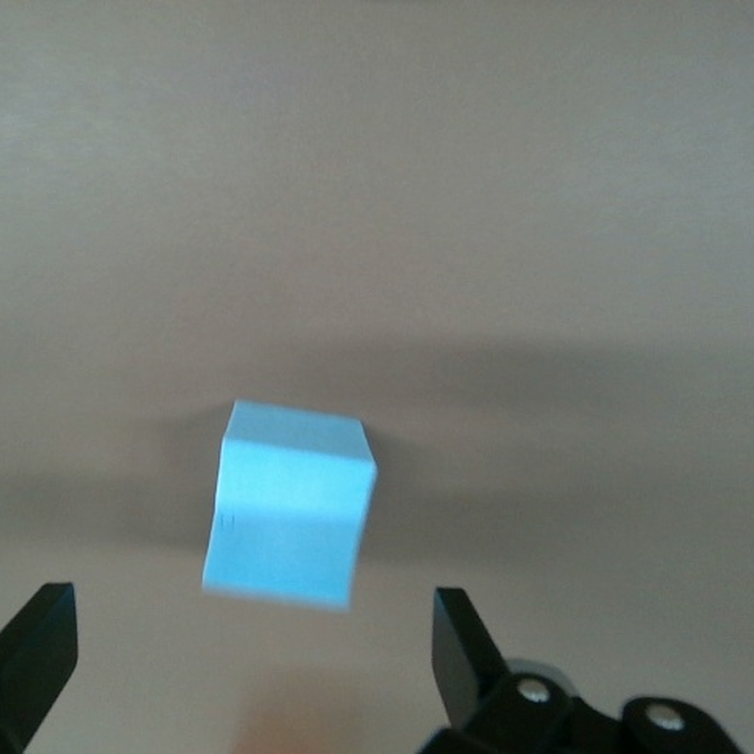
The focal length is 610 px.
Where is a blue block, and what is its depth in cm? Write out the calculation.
Position in the image: (299, 470)
Edge pixels: (216, 494), (364, 515)
Size in pixels = √((364 − 216)² + (515 − 494)²) = 149 px
True size ≈ 5.8 cm
Depth = focal length × true size / size in pixels = 610 × 5.8 / 149 = 23.7 cm
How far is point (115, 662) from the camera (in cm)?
32.1
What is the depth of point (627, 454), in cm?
29.9
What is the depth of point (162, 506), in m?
0.302
